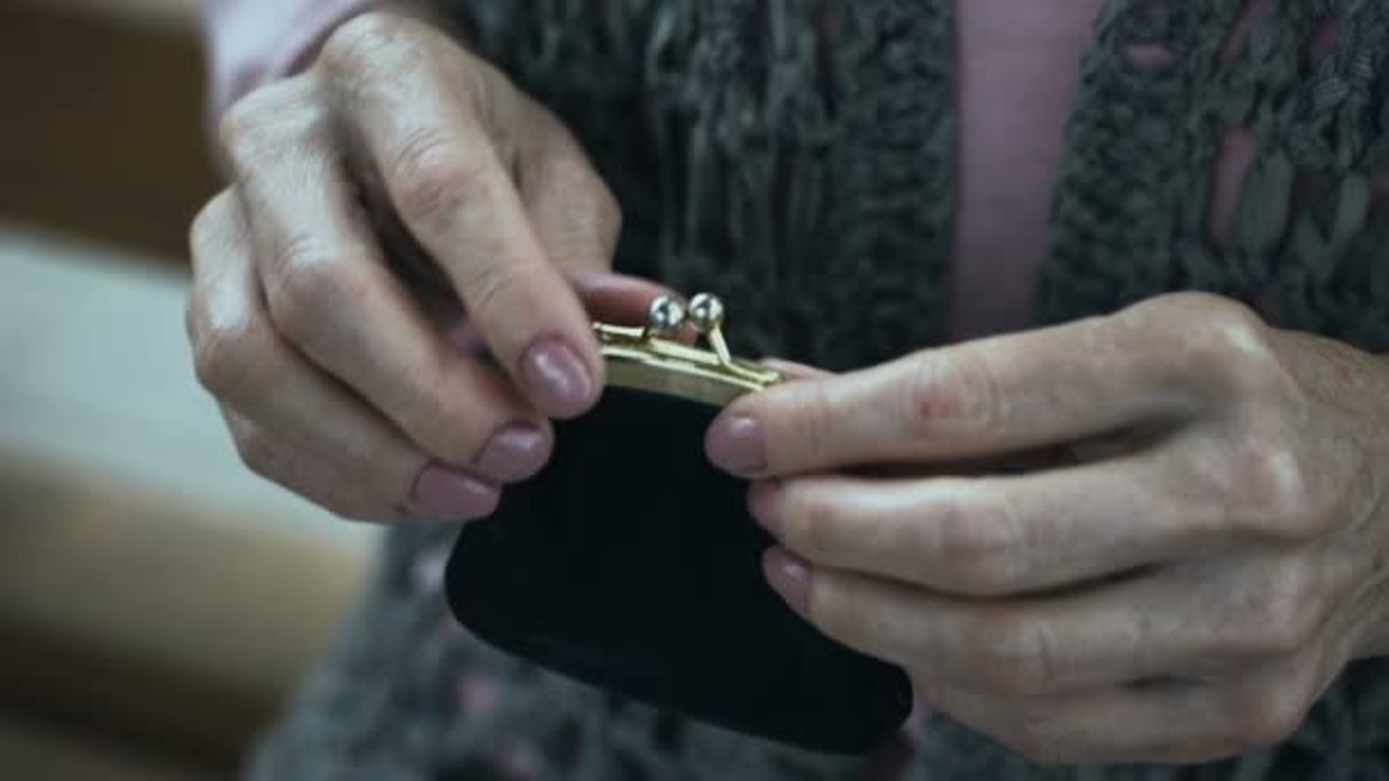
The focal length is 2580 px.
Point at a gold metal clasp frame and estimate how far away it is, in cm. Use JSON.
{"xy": [677, 357], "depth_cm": 44.1}
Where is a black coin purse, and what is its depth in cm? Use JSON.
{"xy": [665, 560], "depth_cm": 47.0}
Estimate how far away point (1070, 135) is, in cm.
47.0
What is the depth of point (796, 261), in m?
0.509
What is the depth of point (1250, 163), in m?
0.460
